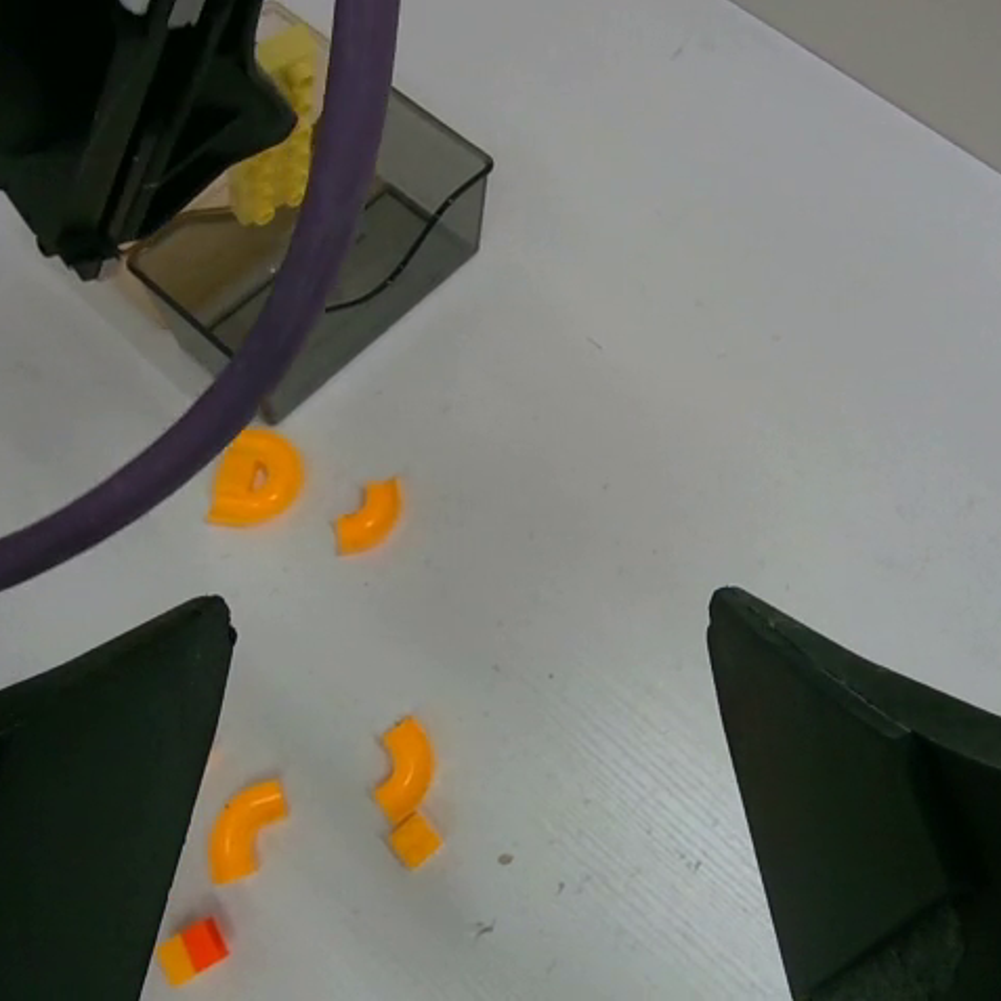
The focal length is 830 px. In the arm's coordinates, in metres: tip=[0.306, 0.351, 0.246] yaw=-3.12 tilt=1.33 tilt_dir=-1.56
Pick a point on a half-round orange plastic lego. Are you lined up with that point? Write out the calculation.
Half-round orange plastic lego: at (401, 792)
Spot straight below the gripper: (453, 782)
Error right in the picture ≈ -0.021 m
Error up in the picture ≈ -0.005 m
Picture right, in the arm's axes = (cos(yaw), sin(yaw)) = (cos(-3.12), sin(-3.12)) = (-1.000, -0.022)
Picture up, in the arm's axes = (-sin(yaw), cos(yaw)) = (0.022, -1.000)
Move = error right * picture right + error up * picture up = -0.021 * (-1.000, -0.022) + (-0.005) * (0.022, -1.000) = (0.021, 0.005) m
Target = tip + move = (0.306, 0.351) + (0.021, 0.005) = (0.327, 0.356) m
Length of the move = sqrt(0.021^2 + 0.005^2) = 0.022 m
Lined up (within 0.02 m)? 0.022 >= 0.02, so no
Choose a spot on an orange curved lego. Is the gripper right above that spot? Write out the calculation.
Orange curved lego: at (263, 802)
Spot straight below the gripper: (453, 782)
Error right in the picture ≈ -0.076 m
Error up in the picture ≈ -0.009 m
Picture right, in the arm's axes = (cos(yaw), sin(yaw)) = (cos(-3.12), sin(-3.12)) = (-1.000, -0.022)
Picture up, in the arm's axes = (-sin(yaw), cos(yaw)) = (0.022, -1.000)
Move = error right * picture right + error up * picture up = -0.076 * (-1.000, -0.022) + (-0.009) * (0.022, -1.000) = (0.076, 0.011) m
Target = tip + move = (0.306, 0.351) + (0.076, 0.011) = (0.382, 0.362) m
Length of the move = sqrt(0.076^2 + 0.011^2) = 0.077 m
Lined up (within 0.02 m)? 0.077 >= 0.02, so no
